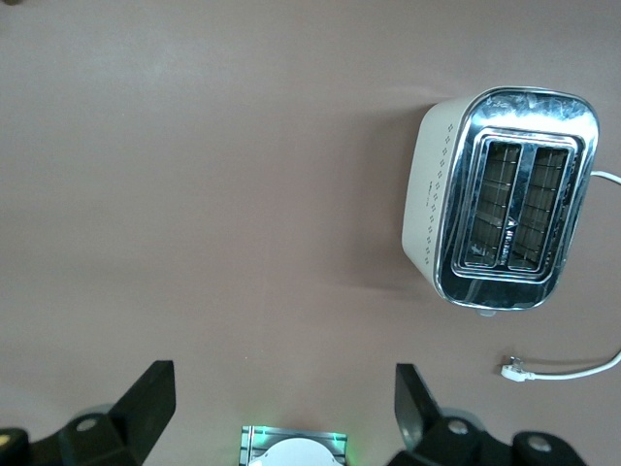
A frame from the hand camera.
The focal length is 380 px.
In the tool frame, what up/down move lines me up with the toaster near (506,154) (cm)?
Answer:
11.9 centimetres up
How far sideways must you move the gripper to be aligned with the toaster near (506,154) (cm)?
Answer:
22.9 centimetres to the right
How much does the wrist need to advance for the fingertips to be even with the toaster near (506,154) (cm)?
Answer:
roughly 26.6 centimetres
